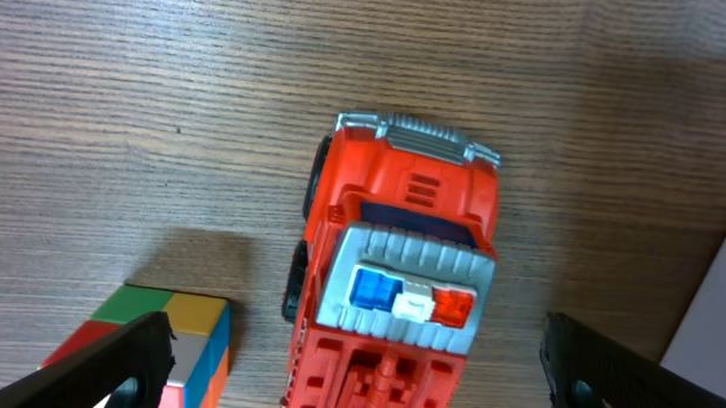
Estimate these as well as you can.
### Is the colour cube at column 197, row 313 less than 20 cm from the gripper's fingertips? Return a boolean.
True

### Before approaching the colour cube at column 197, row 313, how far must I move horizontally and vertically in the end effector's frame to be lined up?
6.8 cm left, 4.5 cm down

